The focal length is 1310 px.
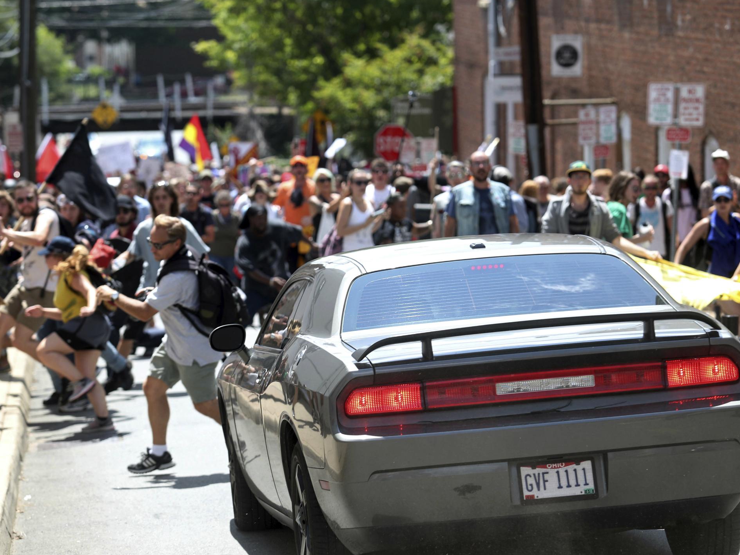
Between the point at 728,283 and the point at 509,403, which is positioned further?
the point at 728,283

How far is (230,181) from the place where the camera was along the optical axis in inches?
1275

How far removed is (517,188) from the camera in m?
37.2

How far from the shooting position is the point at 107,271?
13.2m

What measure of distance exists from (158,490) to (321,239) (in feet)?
23.9

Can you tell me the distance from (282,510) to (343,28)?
48485mm

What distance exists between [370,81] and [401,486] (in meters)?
43.3

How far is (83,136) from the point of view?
15.5 metres

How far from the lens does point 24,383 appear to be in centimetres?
1315

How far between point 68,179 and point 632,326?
10.5m

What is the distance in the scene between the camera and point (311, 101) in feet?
178

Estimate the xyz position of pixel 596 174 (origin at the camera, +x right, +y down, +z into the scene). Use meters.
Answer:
(2.61, -1.19, 15.16)

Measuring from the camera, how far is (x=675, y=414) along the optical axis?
4998 mm

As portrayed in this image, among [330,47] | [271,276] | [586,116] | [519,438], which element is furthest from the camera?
[330,47]

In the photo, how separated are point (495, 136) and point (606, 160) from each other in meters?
8.75

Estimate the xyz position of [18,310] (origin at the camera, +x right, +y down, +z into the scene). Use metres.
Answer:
(-3.21, 0.30, 11.98)

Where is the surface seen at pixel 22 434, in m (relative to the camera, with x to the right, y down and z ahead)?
(-2.78, 1.26, 10.46)

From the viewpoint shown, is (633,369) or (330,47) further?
(330,47)

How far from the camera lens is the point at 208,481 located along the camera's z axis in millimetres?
8829

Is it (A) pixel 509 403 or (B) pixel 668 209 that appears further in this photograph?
(B) pixel 668 209

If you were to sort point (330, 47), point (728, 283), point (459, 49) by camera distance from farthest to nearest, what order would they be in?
point (330, 47)
point (459, 49)
point (728, 283)

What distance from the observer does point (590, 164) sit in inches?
1110

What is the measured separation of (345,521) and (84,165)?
10.7 meters
